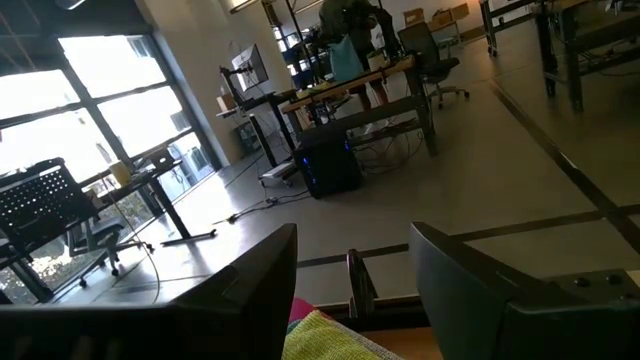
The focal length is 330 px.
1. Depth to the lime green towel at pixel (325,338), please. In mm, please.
About 191 millimeters from the camera.
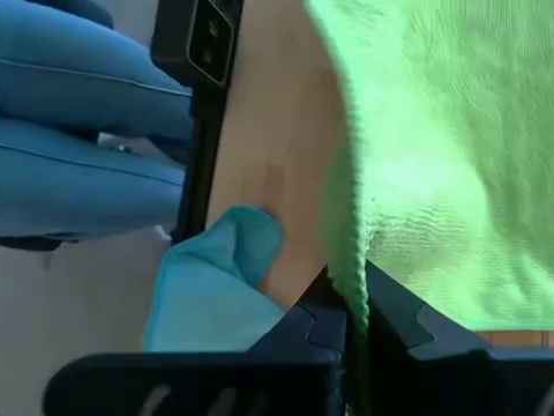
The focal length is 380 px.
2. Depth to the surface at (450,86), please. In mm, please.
About 204 millimeters from the camera.
